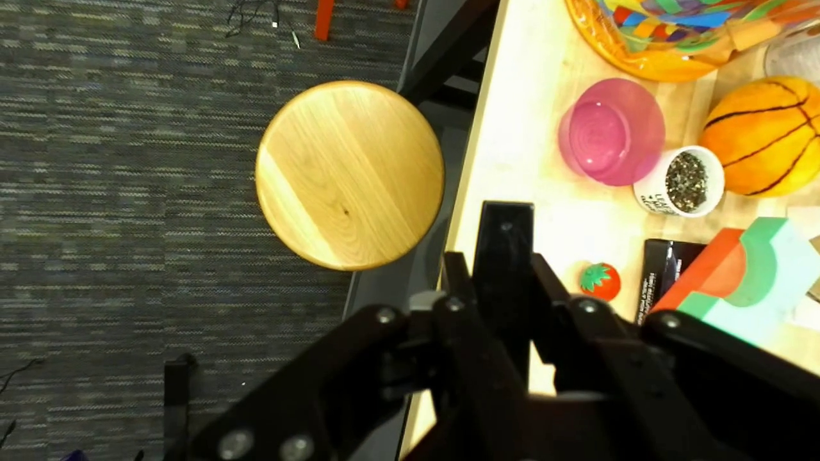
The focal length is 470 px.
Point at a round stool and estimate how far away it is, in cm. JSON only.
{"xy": [348, 176], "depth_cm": 83.6}
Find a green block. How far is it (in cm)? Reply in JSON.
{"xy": [766, 276], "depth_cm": 50.2}
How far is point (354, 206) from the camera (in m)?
0.839
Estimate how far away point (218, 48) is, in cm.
144.8
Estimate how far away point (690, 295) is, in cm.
51.4
